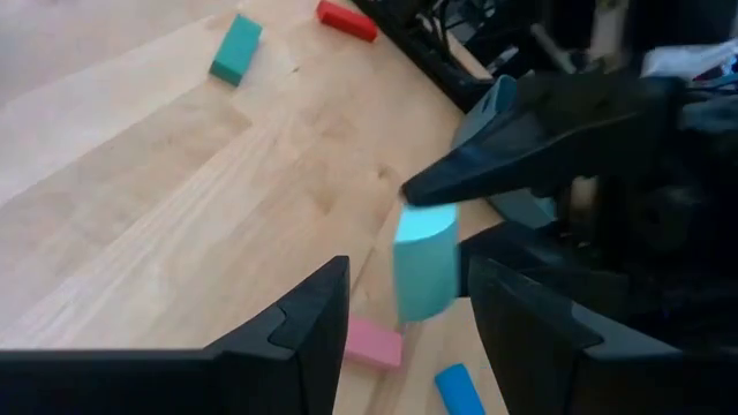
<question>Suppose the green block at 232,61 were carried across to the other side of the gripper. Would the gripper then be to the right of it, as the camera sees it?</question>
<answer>no</answer>
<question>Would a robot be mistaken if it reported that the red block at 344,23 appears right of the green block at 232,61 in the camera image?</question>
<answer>no</answer>
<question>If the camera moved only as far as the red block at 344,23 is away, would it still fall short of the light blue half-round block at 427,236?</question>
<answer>no</answer>
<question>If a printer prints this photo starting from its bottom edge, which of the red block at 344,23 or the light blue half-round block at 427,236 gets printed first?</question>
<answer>the light blue half-round block</answer>
